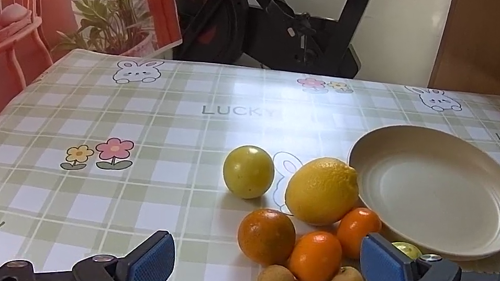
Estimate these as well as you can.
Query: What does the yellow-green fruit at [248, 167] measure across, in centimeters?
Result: 4.4
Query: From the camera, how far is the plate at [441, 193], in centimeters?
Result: 37.8
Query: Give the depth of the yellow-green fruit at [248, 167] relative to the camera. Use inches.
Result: 13.2
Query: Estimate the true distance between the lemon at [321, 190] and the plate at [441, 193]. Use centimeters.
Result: 15.9
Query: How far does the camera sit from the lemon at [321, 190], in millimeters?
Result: 303
